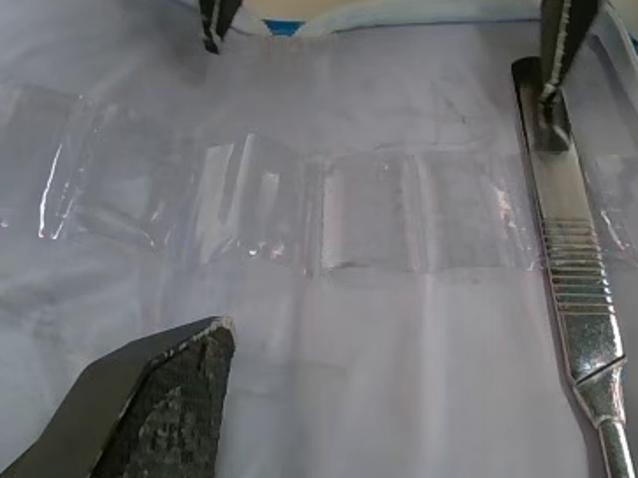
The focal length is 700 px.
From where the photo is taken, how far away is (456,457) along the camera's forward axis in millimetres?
90

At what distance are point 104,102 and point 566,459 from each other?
0.374 feet

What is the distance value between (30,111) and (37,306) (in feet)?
0.170

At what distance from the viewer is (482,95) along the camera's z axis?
147 millimetres

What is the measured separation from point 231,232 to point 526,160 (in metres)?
0.058

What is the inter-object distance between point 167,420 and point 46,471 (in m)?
0.015

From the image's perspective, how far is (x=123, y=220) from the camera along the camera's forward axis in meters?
0.124

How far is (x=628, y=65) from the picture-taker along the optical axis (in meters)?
0.149

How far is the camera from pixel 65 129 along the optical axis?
0.467 ft

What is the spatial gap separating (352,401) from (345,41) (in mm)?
98

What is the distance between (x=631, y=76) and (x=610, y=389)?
8.3 cm

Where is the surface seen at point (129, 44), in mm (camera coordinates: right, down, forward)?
(-43, -45, 167)

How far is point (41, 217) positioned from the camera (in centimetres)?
12.5

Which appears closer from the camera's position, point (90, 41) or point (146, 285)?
point (146, 285)

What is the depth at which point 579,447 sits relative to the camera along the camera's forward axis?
8.9cm

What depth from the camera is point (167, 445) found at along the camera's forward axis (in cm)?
7.3

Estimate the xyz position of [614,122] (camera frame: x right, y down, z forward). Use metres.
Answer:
(0.062, -0.024, 0.139)

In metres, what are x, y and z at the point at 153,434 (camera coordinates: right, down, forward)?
(-0.017, 0.020, 0.072)

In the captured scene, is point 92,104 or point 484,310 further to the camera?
point 92,104

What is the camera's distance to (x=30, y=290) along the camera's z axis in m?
0.113

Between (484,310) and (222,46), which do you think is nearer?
(484,310)
